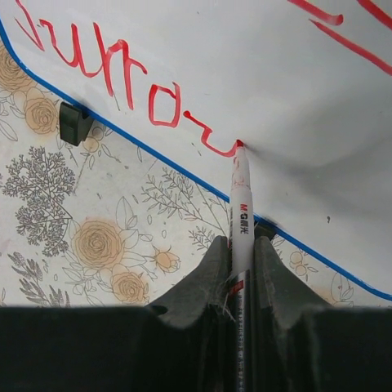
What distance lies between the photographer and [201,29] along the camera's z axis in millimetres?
144

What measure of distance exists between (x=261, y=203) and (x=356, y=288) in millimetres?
110

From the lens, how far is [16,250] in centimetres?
30.4

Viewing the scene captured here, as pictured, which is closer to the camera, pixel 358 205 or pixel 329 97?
pixel 329 97

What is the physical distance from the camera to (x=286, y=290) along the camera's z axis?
84 mm

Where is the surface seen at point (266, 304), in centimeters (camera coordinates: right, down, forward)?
(1.6, 2.4, 7.6)

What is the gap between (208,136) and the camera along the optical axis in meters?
0.195

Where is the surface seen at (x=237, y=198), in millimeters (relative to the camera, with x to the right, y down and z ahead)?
(17, 1, 142)

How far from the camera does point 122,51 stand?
184 millimetres

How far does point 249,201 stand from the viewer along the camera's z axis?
0.463 ft

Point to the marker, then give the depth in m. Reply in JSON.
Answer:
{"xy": [241, 204], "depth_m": 0.139}

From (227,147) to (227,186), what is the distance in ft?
0.114

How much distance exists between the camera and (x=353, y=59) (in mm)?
114

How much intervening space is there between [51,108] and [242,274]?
234 mm

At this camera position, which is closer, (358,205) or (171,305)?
(171,305)

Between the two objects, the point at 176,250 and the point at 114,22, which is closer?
the point at 114,22

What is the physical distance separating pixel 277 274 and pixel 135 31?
0.132 metres

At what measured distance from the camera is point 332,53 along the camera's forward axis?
4.62 inches
